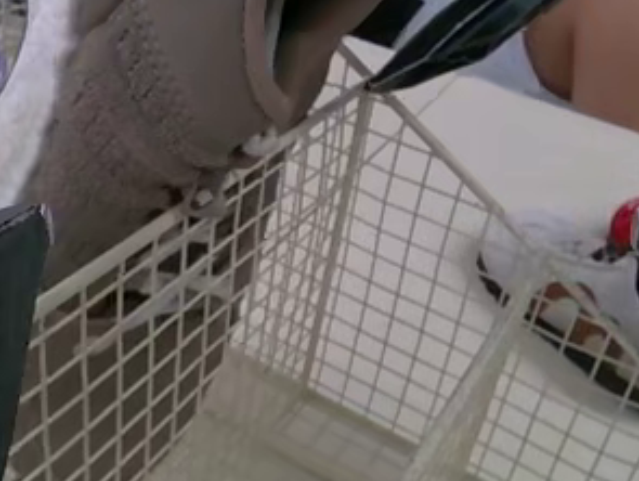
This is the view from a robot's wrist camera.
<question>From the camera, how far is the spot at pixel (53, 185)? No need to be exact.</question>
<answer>20 centimetres</answer>
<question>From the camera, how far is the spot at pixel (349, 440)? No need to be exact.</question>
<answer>41 centimetres</answer>
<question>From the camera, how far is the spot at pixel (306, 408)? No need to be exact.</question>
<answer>42 centimetres</answer>
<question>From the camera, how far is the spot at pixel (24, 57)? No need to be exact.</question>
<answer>19 centimetres</answer>
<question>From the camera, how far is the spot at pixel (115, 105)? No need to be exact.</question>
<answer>18 centimetres</answer>
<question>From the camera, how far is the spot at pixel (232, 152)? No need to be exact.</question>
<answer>20 centimetres</answer>
